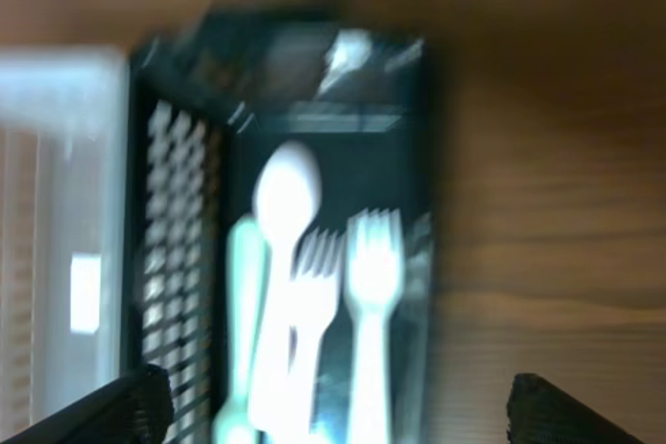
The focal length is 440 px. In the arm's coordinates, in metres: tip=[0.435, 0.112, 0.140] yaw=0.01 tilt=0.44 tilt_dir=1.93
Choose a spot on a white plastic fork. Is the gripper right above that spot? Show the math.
White plastic fork: at (375, 242)
Spot straight below the gripper: (381, 302)
Gap right in the picture: about -0.004 m
Gap up in the picture: about 0.033 m
Picture right, in the arm's axes = (cos(yaw), sin(yaw)) = (cos(0.01), sin(0.01)) = (1.000, 0.010)
Picture up, in the arm's axes = (-sin(yaw), cos(yaw)) = (-0.010, 1.000)
Move = gap right * picture right + gap up * picture up = -0.004 * (1.000, 0.010) + 0.033 * (-0.010, 1.000) = (-0.004, 0.033) m
New position = tip + move = (0.435, 0.112) + (-0.004, 0.033) = (0.431, 0.145) m
Distance to move = sqrt((-0.004)^2 + 0.033^2) = 0.033 m
Lined up (within 0.02 m)? 0.033 >= 0.02, so no
